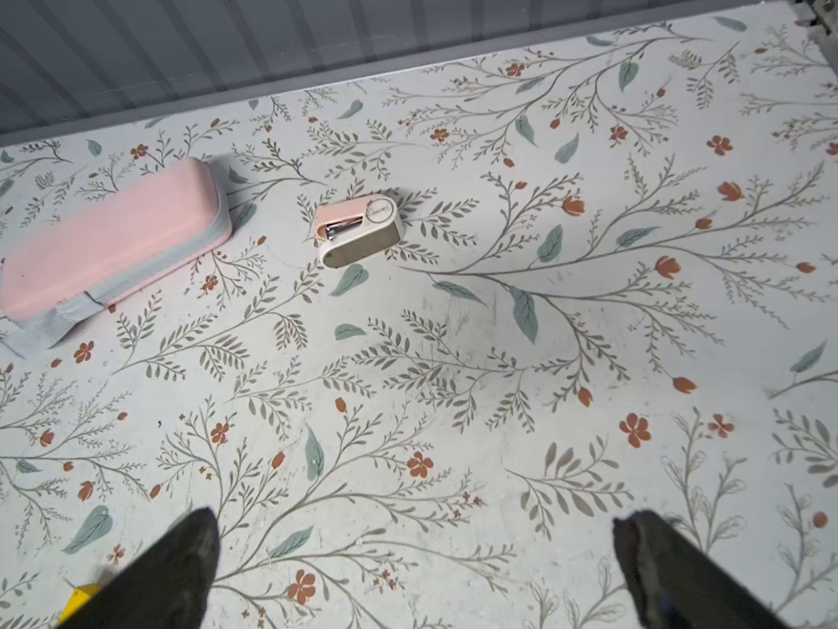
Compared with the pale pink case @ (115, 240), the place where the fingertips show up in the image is lower.
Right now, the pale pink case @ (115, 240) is 0.324 meters from the gripper tips.
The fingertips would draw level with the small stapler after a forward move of 0.219 meters.
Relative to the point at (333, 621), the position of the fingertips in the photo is higher.
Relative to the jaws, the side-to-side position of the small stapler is 0.050 meters to the left.
